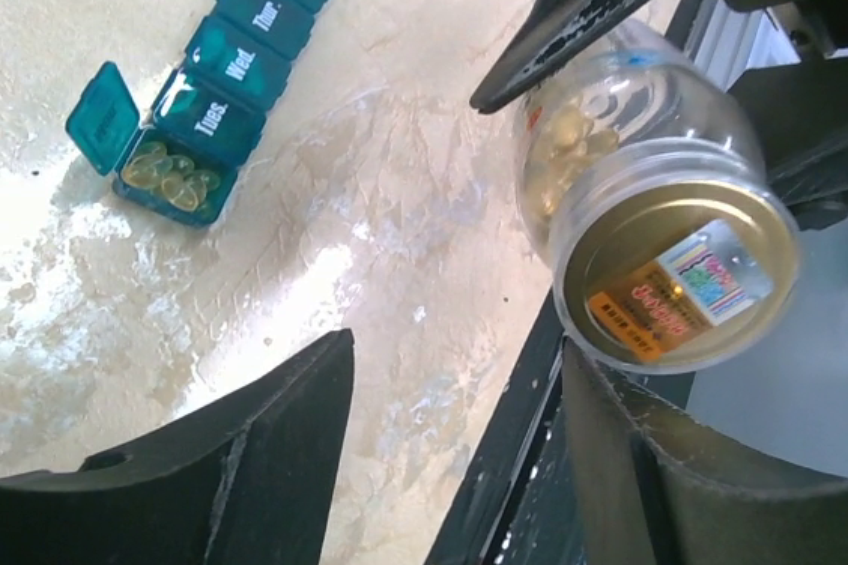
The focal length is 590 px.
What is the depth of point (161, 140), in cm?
22.9
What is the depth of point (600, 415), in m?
0.098
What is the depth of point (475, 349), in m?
0.333
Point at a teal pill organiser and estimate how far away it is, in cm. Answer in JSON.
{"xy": [188, 176], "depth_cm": 23.5}
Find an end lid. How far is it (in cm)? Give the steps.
Pixel: (106, 117)
Opposite edges: (83, 153), (127, 87)
Size in pixels = sqrt((127 - 83)**2 + (153 - 87)**2) = 79 px
True size ~ 2.8 cm
Depth = focal length * true size / size in pixels = 590 * 2.8 / 79 = 20.9 cm
